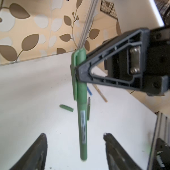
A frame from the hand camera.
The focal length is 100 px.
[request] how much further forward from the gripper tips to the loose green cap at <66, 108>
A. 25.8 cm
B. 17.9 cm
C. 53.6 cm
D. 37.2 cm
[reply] A. 25.8 cm
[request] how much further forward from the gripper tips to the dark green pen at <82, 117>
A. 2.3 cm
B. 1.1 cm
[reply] A. 2.3 cm
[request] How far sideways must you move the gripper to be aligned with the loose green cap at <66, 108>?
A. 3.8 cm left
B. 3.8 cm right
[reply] A. 3.8 cm left
